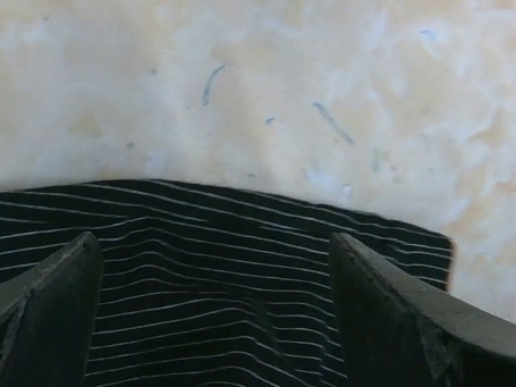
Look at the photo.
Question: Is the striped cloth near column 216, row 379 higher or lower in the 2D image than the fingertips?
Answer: lower

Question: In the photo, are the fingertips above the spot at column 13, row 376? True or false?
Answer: true

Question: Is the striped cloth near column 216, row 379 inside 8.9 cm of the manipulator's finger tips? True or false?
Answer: true

